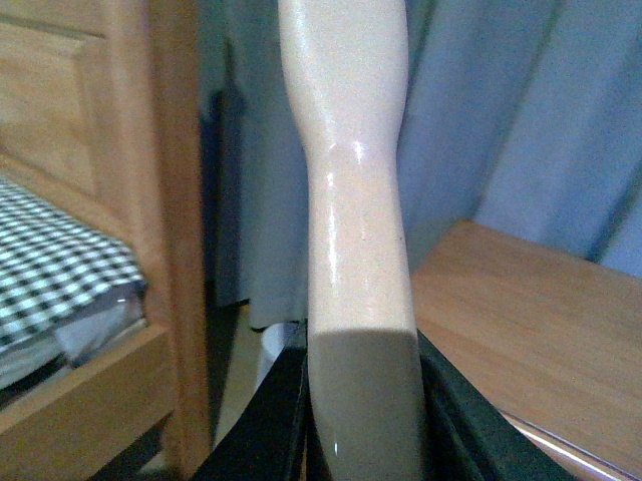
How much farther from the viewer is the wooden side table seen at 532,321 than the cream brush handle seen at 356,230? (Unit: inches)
16.4
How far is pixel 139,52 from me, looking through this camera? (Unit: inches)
14.0
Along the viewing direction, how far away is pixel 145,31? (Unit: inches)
13.7
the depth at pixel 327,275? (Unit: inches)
3.3
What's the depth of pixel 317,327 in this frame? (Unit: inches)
3.2
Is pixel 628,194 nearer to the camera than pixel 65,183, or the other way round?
pixel 65,183
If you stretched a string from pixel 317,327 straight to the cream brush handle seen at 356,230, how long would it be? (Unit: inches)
0.9
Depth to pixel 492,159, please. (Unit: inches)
28.7
